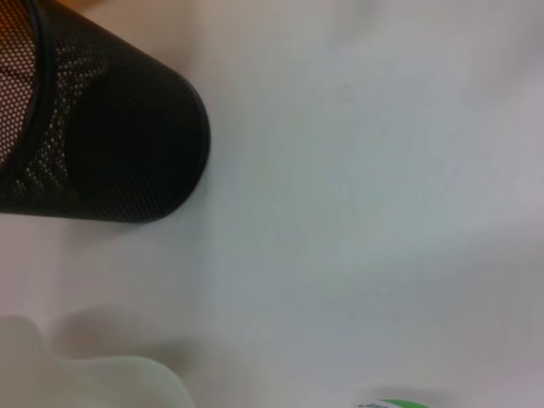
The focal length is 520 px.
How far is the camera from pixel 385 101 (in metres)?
0.215

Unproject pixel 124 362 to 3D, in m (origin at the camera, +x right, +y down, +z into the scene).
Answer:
(-0.051, 0.057, 0.189)

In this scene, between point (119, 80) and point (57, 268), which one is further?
point (57, 268)

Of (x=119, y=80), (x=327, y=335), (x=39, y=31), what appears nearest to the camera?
(x=39, y=31)

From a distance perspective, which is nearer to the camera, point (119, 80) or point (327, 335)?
point (119, 80)

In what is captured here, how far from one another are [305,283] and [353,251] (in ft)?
0.082

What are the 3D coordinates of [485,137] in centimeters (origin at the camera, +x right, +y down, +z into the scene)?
(8.4, -2.6, 19.9)

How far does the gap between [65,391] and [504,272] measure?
20.1cm

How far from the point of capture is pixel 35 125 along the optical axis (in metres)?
0.150

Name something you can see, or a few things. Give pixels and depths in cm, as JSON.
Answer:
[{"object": "pen holder", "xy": [93, 145], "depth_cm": 17.7}]

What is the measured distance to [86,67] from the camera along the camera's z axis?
0.169 m

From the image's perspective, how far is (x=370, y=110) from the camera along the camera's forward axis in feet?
0.711

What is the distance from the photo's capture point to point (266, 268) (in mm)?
229

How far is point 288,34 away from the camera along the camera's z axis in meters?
0.233

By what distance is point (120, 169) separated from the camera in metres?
0.194

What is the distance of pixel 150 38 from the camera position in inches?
10.28

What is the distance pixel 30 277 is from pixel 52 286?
0.016 meters

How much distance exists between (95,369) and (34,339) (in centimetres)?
3.4
